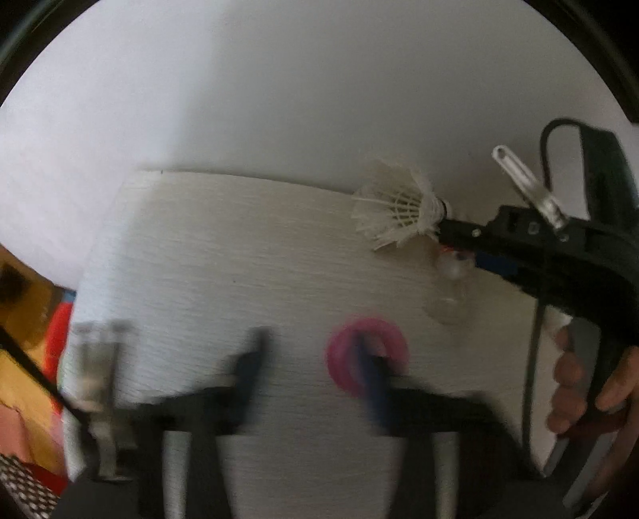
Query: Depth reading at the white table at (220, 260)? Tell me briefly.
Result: Close to 151 millimeters.
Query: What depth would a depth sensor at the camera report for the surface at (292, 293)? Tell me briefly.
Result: I'd estimate 154 millimeters.
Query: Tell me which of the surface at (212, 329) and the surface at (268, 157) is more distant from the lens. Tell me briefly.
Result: The farther one is the surface at (268, 157).
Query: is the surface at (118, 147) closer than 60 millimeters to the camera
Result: Nope.
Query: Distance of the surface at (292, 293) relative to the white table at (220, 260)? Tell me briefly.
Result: Around 51 millimeters.
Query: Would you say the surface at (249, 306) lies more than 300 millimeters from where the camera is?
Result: Nope.
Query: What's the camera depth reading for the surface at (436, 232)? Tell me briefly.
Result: It's roughly 174 millimeters from the lens.
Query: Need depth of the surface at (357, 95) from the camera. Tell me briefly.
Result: Looks like 127 millimeters.
